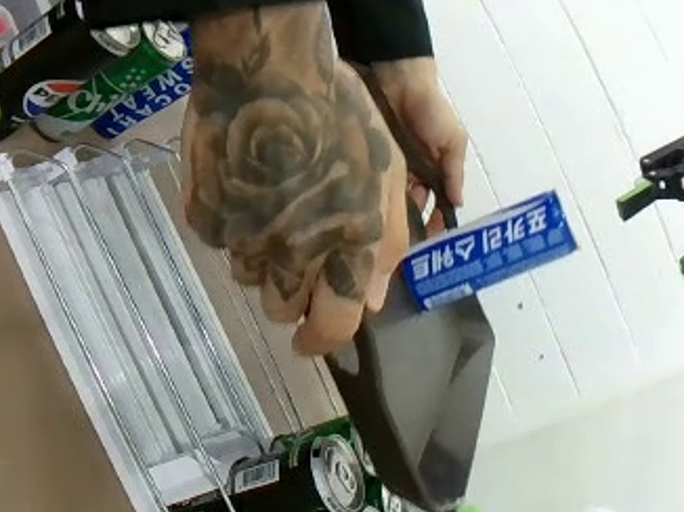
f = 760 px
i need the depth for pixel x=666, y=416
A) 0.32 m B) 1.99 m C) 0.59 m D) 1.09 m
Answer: B
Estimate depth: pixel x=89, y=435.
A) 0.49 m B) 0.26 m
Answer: A
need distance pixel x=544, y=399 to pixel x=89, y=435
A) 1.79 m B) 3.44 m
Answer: A
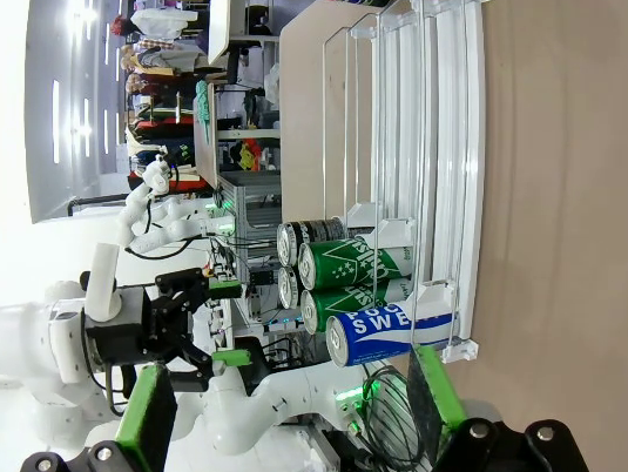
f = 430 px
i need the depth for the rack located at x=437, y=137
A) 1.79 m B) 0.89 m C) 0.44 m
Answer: C
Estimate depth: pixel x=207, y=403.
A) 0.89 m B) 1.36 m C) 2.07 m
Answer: A
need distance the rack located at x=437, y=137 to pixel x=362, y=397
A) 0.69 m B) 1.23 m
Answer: A
